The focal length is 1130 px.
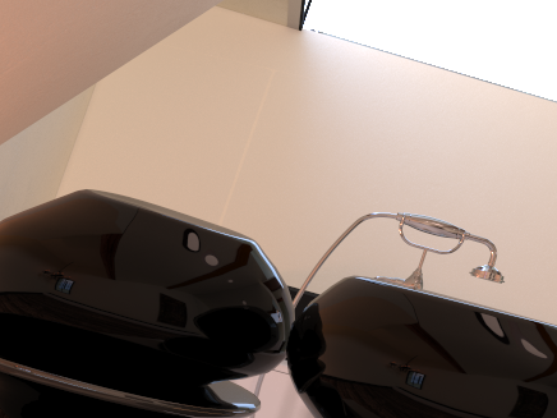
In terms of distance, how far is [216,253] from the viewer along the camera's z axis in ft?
1.31

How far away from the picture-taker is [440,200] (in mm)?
5247

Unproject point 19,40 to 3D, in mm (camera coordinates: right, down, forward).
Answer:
(-478, -313, 2168)

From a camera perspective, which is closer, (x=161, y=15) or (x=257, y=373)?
(x=257, y=373)

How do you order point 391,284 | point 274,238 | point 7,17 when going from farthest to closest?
1. point 274,238
2. point 7,17
3. point 391,284

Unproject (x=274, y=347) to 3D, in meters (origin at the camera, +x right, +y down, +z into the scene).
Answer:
(0.00, 0.05, 0.41)

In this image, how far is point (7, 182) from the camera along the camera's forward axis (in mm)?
4303

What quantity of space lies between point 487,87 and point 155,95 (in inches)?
60.7

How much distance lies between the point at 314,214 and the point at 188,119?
72 cm

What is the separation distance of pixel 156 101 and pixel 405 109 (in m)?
1.15

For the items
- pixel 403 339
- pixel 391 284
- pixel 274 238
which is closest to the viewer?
pixel 403 339

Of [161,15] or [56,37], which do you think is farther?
[161,15]

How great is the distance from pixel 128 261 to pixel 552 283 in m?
5.04

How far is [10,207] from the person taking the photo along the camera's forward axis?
177 inches

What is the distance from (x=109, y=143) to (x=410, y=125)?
139 cm

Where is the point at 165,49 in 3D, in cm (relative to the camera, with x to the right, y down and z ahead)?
(-51, -73, 529)

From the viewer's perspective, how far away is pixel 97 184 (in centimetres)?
524

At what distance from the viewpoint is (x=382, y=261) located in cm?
523

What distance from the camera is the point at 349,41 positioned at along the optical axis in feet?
17.5

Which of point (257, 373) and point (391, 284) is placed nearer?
point (391, 284)

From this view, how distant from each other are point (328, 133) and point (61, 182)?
1.23 meters

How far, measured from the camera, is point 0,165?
4.14m

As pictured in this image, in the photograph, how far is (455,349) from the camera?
32 centimetres
